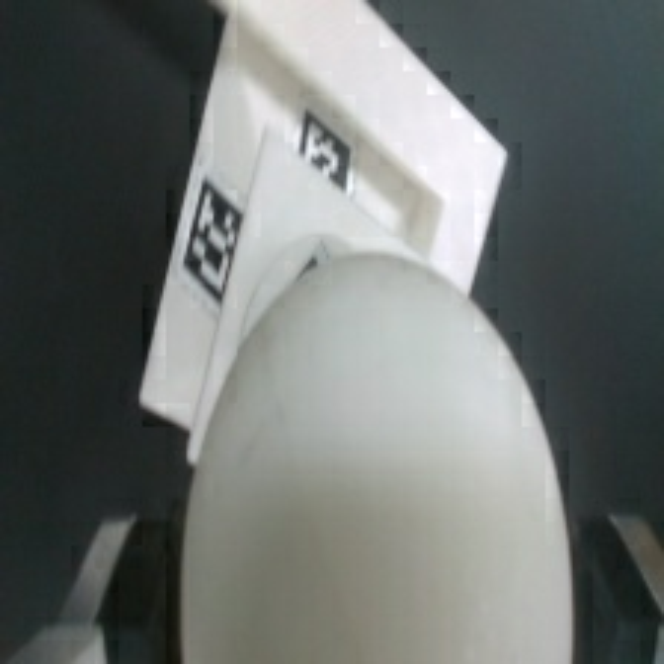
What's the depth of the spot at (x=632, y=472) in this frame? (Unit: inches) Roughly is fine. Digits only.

10

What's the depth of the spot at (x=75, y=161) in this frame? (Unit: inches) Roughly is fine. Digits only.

7

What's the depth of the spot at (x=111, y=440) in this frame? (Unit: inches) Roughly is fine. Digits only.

7

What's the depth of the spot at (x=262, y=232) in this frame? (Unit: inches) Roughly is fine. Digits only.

5

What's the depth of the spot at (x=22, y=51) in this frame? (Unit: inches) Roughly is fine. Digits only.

6

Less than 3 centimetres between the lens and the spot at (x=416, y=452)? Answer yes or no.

No

